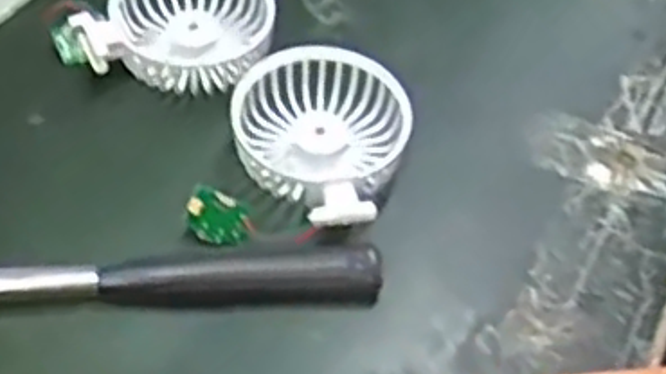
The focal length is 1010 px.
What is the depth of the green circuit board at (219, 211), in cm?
49.7
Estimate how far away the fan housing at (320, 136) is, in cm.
52.6
